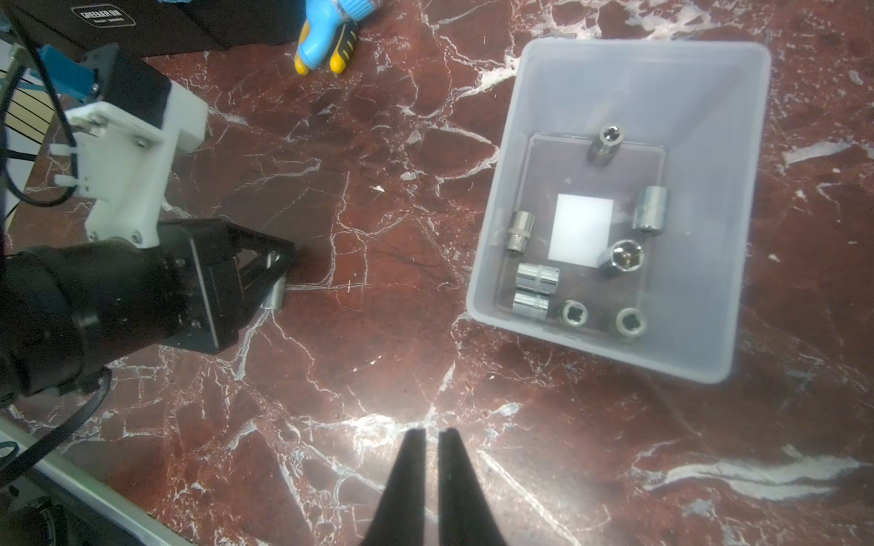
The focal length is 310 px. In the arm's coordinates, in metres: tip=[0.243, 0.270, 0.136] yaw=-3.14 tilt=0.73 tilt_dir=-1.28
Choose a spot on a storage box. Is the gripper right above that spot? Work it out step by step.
Storage box: at (639, 86)
Going straight down, the gripper lands at: (474, 391)
Error right in the picture ≈ 0.101 m
Error up in the picture ≈ 0.161 m
Picture right, in the arm's axes = (cos(yaw), sin(yaw)) = (cos(-3.14), sin(-3.14)) = (-1.000, -0.002)
Picture up, in the arm's axes = (-sin(yaw), cos(yaw)) = (0.002, -1.000)
Move = error right * picture right + error up * picture up = 0.101 * (-1.000, -0.002) + 0.161 * (0.002, -1.000) = (-0.101, -0.161) m
Target = tip + move = (0.243, 0.270) + (-0.101, -0.161) = (0.142, 0.109) m
Length of the move = sqrt((-0.101)^2 + (-0.161)^2) = 0.190 m
Lined up (within 0.02 m)? 0.190 >= 0.02, so no
